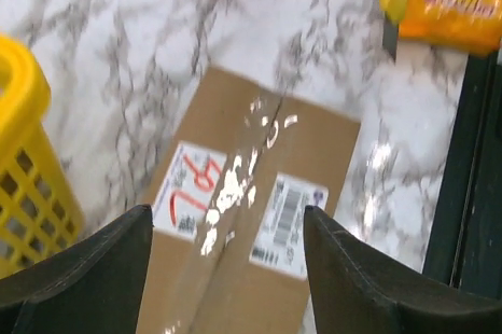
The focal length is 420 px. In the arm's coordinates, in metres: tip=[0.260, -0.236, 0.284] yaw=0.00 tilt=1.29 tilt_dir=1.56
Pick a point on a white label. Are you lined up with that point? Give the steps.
White label: at (278, 246)
Spot straight below the gripper: (221, 284)
Offset right in the picture: about 0.044 m
Offset up in the picture: about 0.029 m
Picture right, in the arm's axes = (cos(yaw), sin(yaw)) = (cos(0.00), sin(0.00)) = (1.000, 0.000)
Picture up, in the arm's axes = (-sin(yaw), cos(yaw)) = (0.000, 1.000)
Move = offset right * picture right + offset up * picture up = 0.044 * (1.000, 0.000) + 0.029 * (0.000, 1.000) = (0.044, 0.029) m
Goal = tip + move = (0.260, -0.236) + (0.044, 0.029) = (0.304, -0.207) m
Distance to move = sqrt(0.044^2 + 0.029^2) = 0.053 m
Lined up (within 0.02 m)? 0.053 >= 0.02, so no
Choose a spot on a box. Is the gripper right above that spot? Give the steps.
Box: at (256, 154)
Spot straight below the gripper: (221, 284)
Offset right in the picture: about 0.028 m
Offset up in the picture: about 0.105 m
Picture right, in the arm's axes = (cos(yaw), sin(yaw)) = (cos(0.00), sin(0.00)) = (1.000, 0.000)
Picture up, in the arm's axes = (-sin(yaw), cos(yaw)) = (0.000, 1.000)
Move = offset right * picture right + offset up * picture up = 0.028 * (1.000, 0.000) + 0.105 * (0.000, 1.000) = (0.028, 0.105) m
Goal = tip + move = (0.260, -0.236) + (0.028, 0.105) = (0.288, -0.131) m
Distance to move = sqrt(0.028^2 + 0.105^2) = 0.109 m
Lined up (within 0.02 m)? 0.109 >= 0.02, so no
